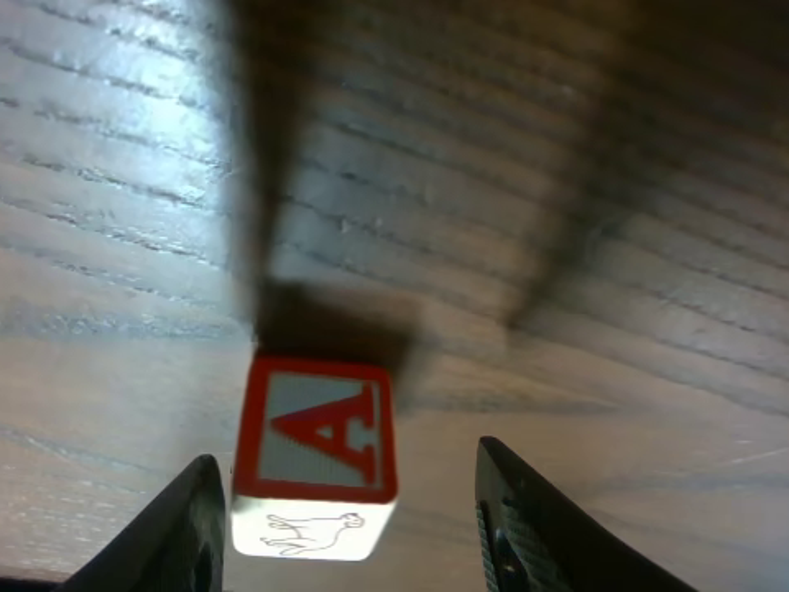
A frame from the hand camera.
Prompt: fingertips to the cube near (313, 484), full move in tool frame pls
Response: left: 0.3 cm; up: 0.5 cm; back: 0.4 cm

